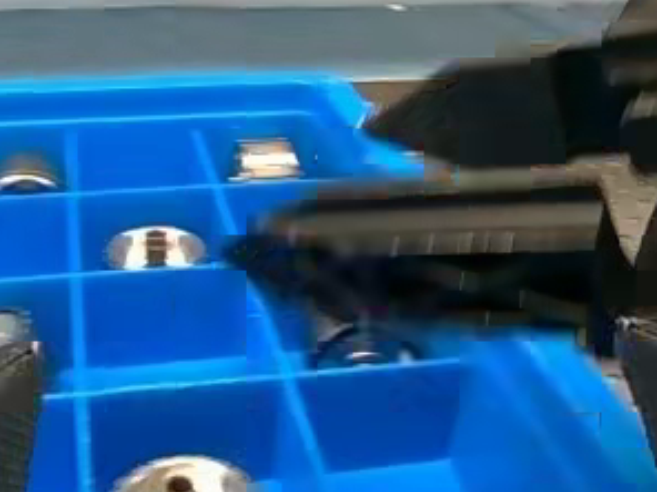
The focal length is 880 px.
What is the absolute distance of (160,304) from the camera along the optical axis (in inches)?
10.42

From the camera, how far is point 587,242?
0.138 meters

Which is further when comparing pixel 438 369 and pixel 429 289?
pixel 438 369

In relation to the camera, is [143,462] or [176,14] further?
[176,14]

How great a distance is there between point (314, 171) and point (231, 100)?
0.045 meters

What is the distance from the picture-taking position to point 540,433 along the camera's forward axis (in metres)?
0.206

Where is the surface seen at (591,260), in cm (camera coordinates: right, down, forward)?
(4.0, 0.2, 13.9)

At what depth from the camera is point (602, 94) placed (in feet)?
0.528

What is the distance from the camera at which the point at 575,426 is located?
0.197 meters

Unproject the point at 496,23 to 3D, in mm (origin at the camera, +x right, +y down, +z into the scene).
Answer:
(120, -162, 645)

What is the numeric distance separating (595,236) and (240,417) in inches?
4.52

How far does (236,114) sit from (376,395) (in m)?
0.164

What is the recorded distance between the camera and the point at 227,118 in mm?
353

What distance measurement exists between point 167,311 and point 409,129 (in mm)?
104

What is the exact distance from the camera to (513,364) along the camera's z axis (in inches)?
8.63

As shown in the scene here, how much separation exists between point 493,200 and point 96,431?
11.9 centimetres

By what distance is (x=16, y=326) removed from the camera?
0.244 meters

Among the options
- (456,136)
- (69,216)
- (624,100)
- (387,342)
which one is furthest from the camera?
(69,216)

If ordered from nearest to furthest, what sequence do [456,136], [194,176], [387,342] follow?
[456,136] → [387,342] → [194,176]

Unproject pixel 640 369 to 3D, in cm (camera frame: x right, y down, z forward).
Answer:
(3.6, 1.4, 10.5)

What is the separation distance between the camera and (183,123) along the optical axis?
349 millimetres

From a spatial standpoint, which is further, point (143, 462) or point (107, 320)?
point (107, 320)
